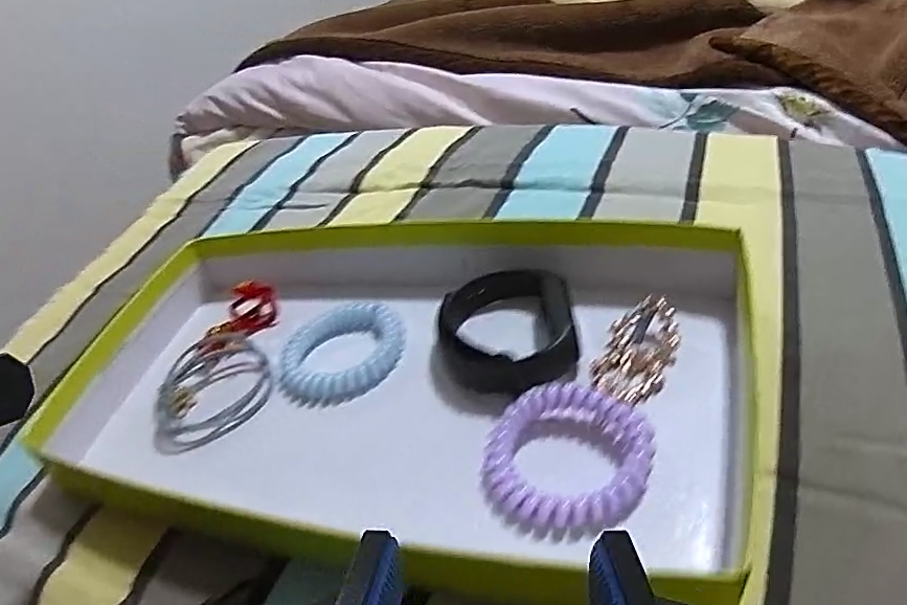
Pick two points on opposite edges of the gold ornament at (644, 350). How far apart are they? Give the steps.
True span ≈ 2.7 cm
Opposite edges: (608, 333), (673, 365)
Apparent span = √((673 - 608)² + (365 - 333)²) = 72 px
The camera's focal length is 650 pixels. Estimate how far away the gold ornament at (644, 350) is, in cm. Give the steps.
Distance = focal length × true span / apparent span = 650 × 2.7 / 72 = 24.4 cm
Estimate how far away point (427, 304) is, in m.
0.28
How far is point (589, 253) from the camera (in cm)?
26.1
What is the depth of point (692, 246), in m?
0.24
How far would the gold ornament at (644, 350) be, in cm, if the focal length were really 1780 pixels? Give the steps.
Distance = focal length × true span / apparent span = 1780 × 2.7 / 72 = 66.8 cm
